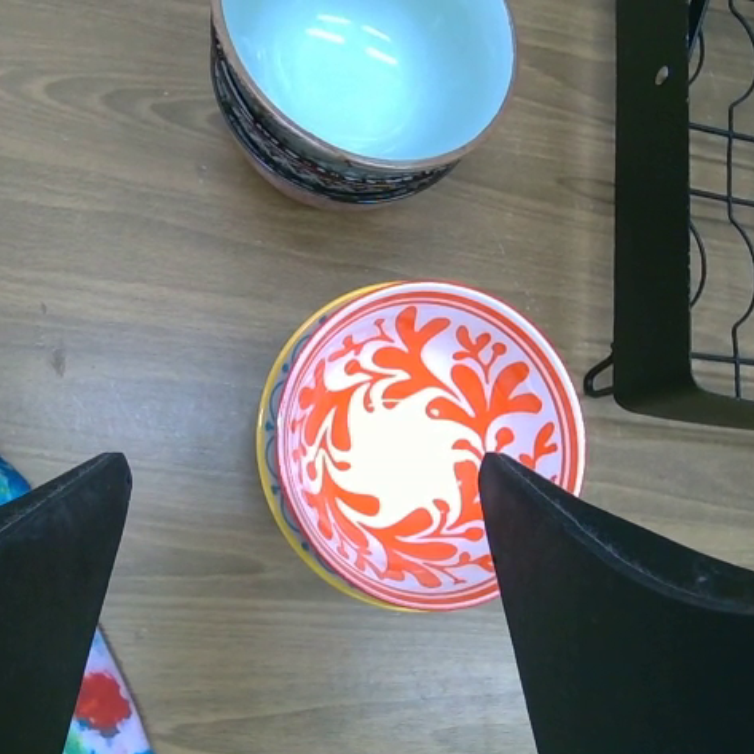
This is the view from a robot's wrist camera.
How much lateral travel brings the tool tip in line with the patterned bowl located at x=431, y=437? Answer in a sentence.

Relative to the jaws, the side-to-side position of the patterned bowl located at x=431, y=437 is 4.9 cm right.

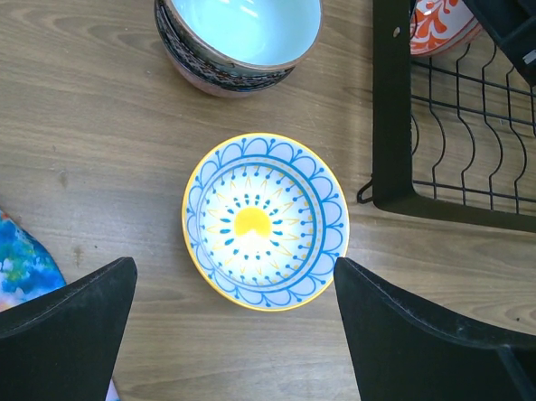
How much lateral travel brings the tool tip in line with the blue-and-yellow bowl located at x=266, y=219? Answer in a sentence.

Relative to the jaws, the side-to-side position of the blue-and-yellow bowl located at x=266, y=219 is 2.0 cm right.

